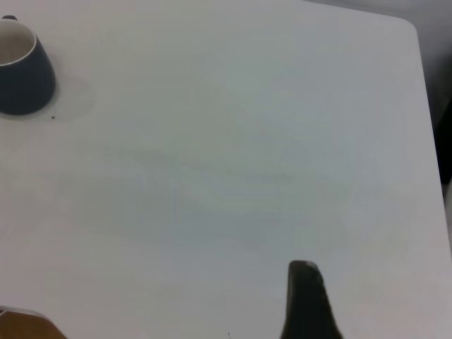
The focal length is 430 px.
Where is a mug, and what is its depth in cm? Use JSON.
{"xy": [25, 71], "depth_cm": 48.9}
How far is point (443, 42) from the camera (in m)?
0.767
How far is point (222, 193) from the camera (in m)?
0.520
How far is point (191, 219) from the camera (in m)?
0.500
